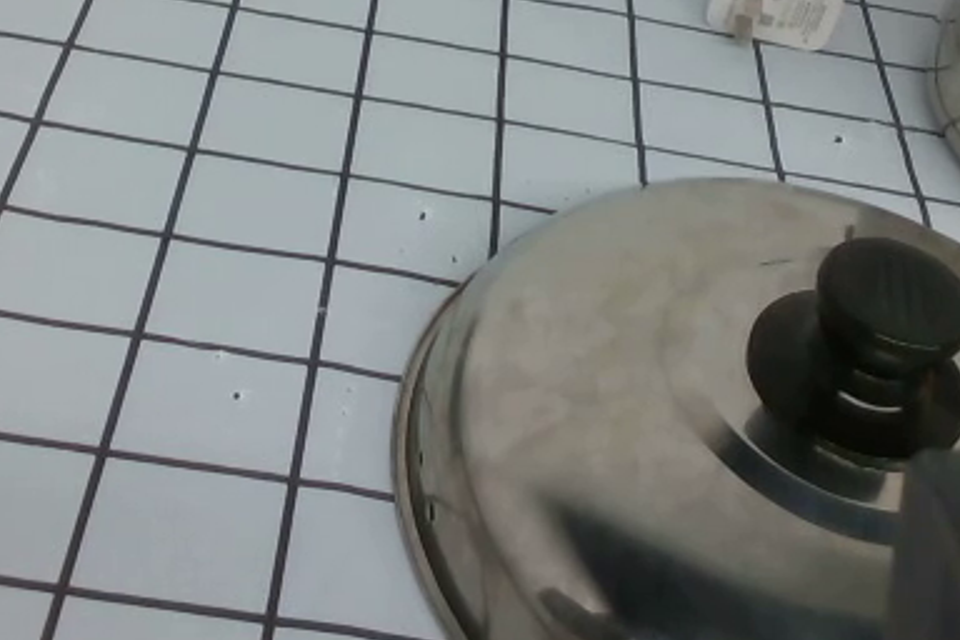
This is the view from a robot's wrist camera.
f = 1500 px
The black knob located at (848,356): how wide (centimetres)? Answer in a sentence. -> For the black knob located at (848,356), the width is 4.8 cm.
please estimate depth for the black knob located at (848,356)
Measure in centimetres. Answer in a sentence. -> The black knob located at (848,356) appears at a camera distance of 34.8 cm.
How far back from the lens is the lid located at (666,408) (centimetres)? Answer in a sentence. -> The distance between the lens and the lid located at (666,408) is 36.3 cm.
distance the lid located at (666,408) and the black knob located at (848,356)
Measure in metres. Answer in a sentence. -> The actual distance between the lid located at (666,408) and the black knob located at (848,356) is close to 0.045 m.
